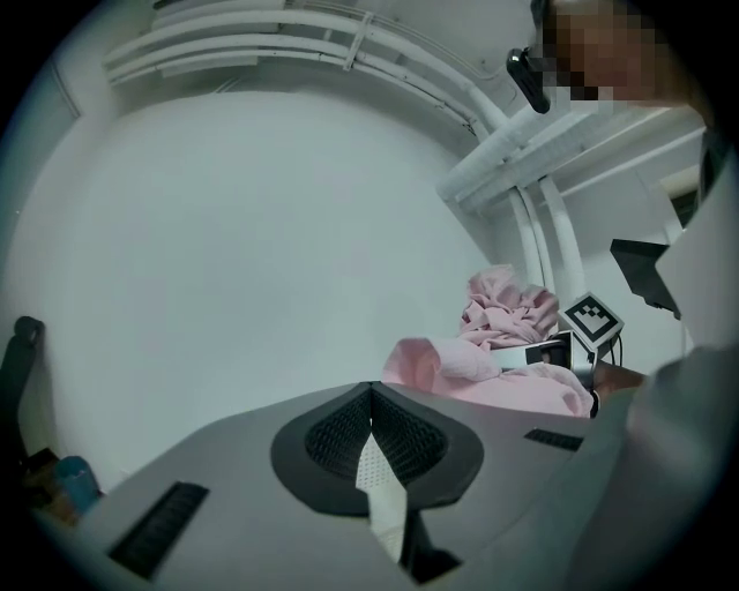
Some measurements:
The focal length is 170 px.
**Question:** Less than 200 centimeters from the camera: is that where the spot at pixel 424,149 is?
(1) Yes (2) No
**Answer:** (1)

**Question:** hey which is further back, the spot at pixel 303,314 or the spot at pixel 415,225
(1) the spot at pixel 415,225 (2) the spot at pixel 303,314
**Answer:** (1)

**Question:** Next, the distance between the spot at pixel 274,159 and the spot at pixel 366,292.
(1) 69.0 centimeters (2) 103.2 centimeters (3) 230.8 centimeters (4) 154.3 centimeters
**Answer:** (1)

